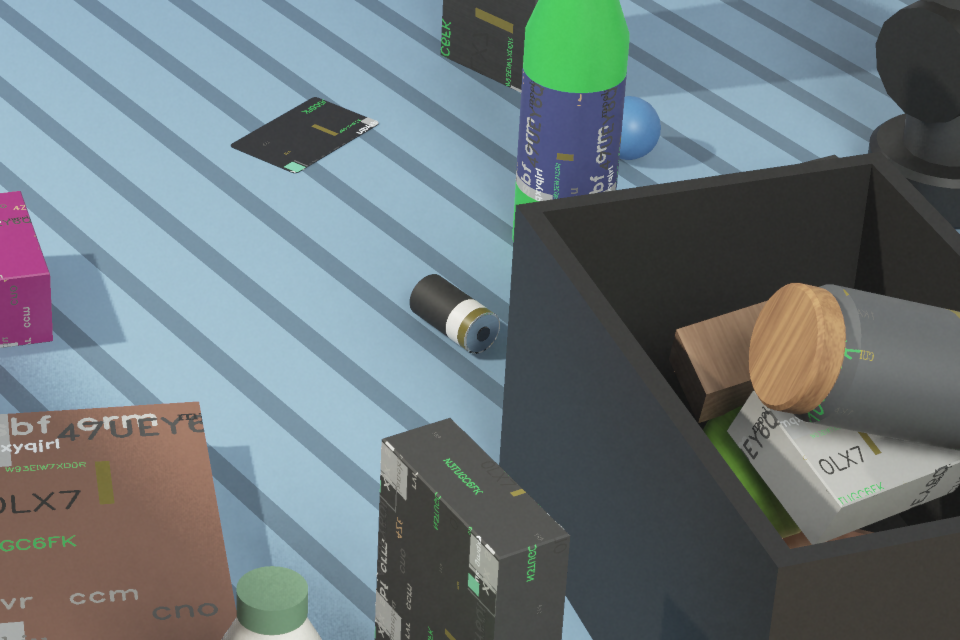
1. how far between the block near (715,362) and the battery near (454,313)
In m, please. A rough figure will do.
About 0.3 meters, straight-line.
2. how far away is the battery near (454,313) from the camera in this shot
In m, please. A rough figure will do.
The battery near (454,313) sits about 1.5 meters away.
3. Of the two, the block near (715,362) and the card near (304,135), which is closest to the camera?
I'd say the block.
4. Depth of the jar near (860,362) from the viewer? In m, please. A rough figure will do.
It's roughly 1.2 meters from the lens.
